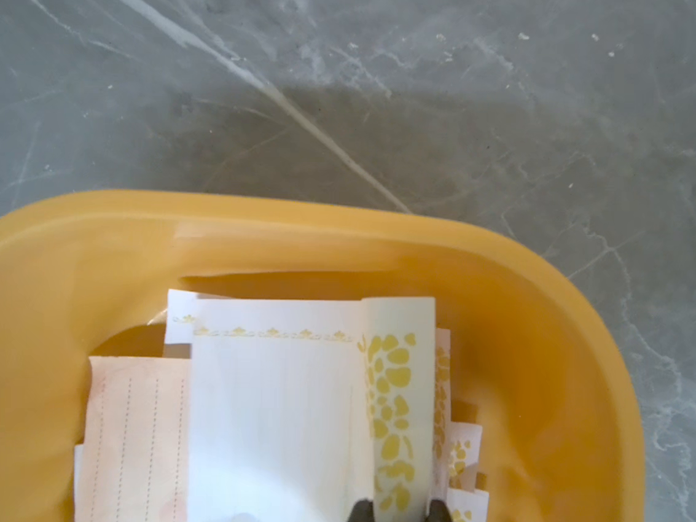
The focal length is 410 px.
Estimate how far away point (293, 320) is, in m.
0.13
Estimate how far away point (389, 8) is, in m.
0.17
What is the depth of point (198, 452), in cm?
12.2
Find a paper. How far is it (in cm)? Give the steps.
Position in the image: (130, 470)
Edge pixels: (76, 504), (184, 507)
Span in the image = √((184 - 76)² + (507 - 504)²) = 108 px
Physical span ≈ 3.3 cm
Distance from the camera = focal length × physical span / span in the image = 410 × 3.3 / 108 = 12.5 cm
